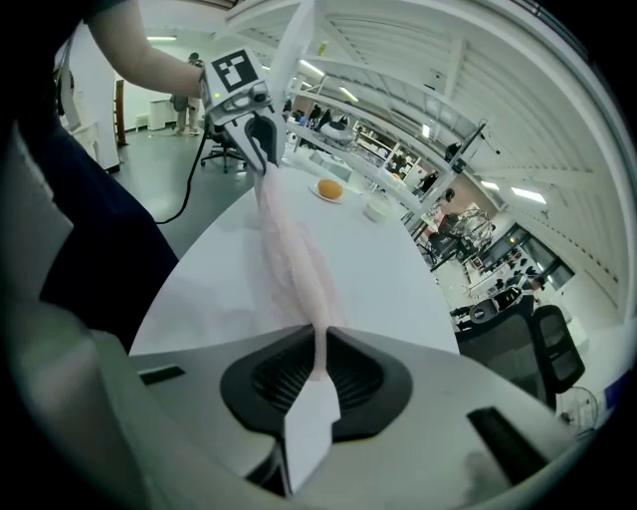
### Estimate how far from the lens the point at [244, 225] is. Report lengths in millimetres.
301 millimetres

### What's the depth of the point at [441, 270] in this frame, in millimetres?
3067 millimetres

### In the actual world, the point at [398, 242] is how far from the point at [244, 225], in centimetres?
52.1 centimetres

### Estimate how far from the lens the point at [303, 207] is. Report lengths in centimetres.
43.3 centimetres

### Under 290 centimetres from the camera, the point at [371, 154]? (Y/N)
N

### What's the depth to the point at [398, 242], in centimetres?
53.3 centimetres

